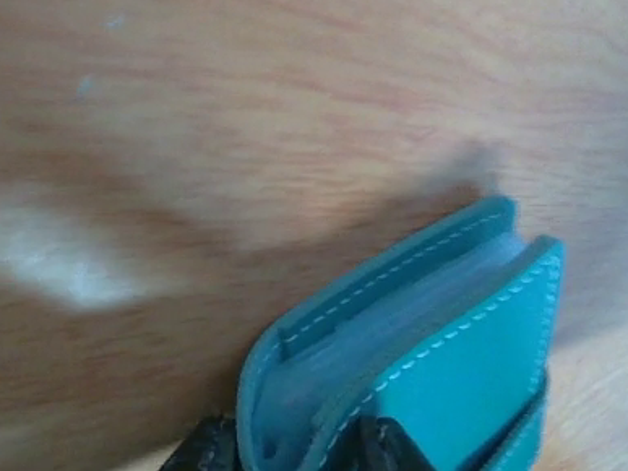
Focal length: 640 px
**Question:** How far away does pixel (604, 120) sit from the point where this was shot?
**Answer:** Roughly 6.0 in.

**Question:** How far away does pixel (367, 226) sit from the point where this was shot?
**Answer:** Roughly 4.3 in.

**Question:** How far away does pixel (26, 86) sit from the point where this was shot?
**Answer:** Roughly 2.5 in.

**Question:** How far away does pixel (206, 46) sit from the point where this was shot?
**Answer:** Roughly 2.9 in.

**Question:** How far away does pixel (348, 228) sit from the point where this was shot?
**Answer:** Roughly 4.2 in.

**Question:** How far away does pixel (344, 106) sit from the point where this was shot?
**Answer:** Roughly 3.7 in.

